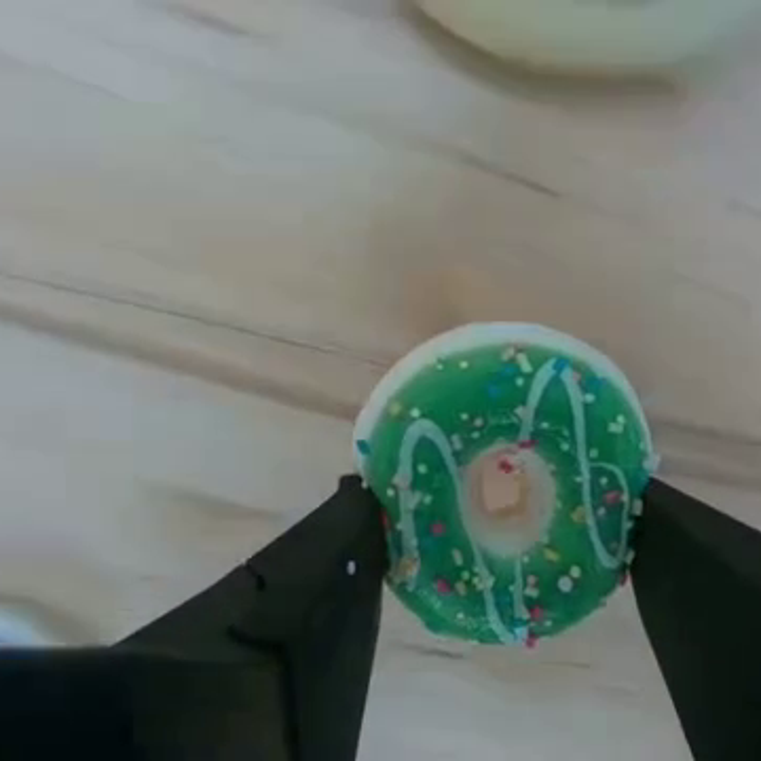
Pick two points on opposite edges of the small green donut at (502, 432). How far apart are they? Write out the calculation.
Physical size ≈ 4.7 cm
Edge pixels: (471, 326), (552, 633)
Size in the image = √((552 − 471)² + (633 − 326)²) = 318 px
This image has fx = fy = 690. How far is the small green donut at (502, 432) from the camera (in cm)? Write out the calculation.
Depth = focal length × physical size / size in the image = 690 × 4.7 / 318 = 10.2 cm
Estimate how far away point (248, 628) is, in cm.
6.1
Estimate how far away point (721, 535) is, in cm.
8.3
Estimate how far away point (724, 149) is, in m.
0.119
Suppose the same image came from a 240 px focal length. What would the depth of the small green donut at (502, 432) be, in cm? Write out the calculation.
Depth = focal length × physical size / size in the image = 240 × 4.7 / 318 = 3.5 cm
